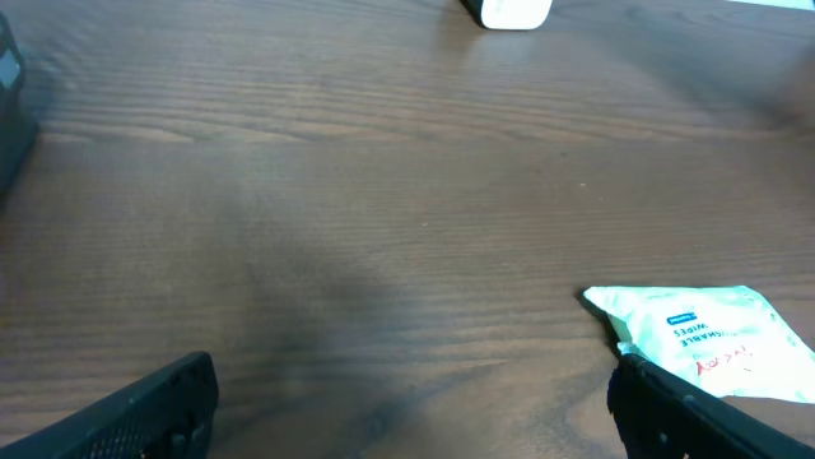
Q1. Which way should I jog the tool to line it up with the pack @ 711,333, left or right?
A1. Right

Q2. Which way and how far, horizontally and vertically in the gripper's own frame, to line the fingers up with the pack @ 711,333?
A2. Right: 0.166 meters and down: 0.078 meters

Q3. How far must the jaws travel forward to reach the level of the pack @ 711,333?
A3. 0.107 meters

